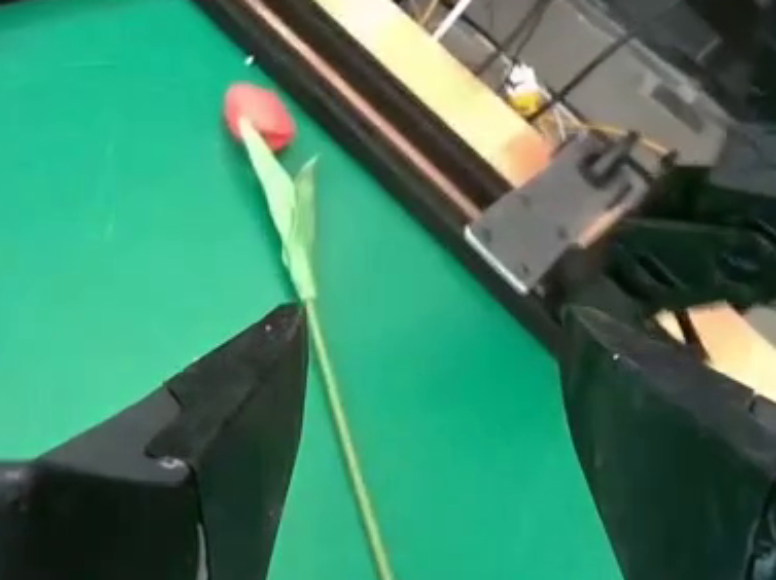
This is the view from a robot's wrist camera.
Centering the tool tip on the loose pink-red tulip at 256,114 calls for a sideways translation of 6.8 cm to the left.
